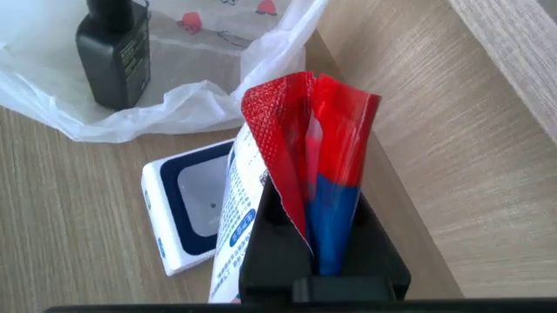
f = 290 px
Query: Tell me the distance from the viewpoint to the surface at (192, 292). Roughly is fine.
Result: 10 inches
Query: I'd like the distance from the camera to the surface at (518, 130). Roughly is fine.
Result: 10 inches
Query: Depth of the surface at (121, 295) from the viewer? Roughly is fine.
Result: 9 inches
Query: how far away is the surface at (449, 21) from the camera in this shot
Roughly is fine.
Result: 11 inches
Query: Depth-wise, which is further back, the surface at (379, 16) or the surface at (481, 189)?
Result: The surface at (379, 16)
